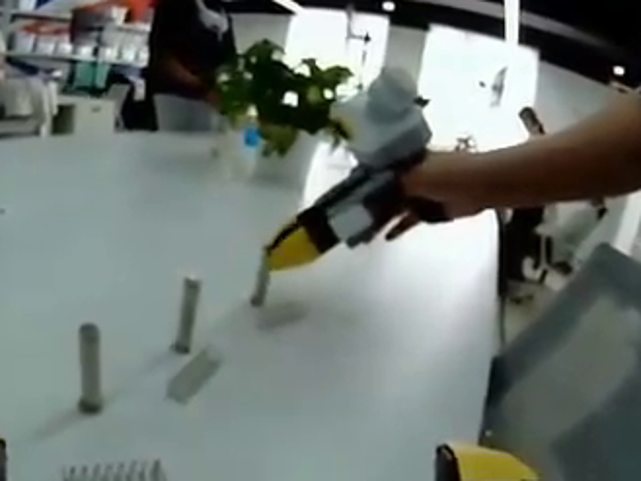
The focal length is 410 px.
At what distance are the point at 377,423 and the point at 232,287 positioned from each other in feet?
0.674

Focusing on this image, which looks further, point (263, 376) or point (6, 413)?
point (263, 376)

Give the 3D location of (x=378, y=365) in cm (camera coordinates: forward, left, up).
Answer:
(33.9, -5.3, -10.4)

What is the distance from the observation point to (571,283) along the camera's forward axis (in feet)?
1.183

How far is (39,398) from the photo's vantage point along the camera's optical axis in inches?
7.59

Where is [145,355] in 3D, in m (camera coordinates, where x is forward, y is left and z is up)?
(0.267, 0.123, -0.083)

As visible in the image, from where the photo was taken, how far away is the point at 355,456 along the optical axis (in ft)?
0.763

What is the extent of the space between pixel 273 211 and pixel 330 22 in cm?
545.3

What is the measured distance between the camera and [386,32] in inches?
189.42

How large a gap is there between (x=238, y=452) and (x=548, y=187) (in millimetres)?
319

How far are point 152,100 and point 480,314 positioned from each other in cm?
139.4

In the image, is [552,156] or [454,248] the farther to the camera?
[454,248]

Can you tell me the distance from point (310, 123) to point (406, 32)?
4648 mm

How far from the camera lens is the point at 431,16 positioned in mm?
4563

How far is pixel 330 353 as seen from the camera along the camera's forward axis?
0.337 m

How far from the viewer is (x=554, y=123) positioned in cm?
415.3

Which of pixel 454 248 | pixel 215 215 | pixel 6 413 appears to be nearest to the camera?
pixel 6 413

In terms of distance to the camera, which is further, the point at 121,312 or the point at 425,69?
the point at 425,69

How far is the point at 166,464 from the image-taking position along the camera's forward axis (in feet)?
0.612

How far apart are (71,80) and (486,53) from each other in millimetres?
4714

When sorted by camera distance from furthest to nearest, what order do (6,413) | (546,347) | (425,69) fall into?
(425,69), (546,347), (6,413)

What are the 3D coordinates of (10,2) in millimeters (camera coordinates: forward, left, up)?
(3241, 3439, 2950)

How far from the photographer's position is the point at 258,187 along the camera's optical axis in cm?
84.8
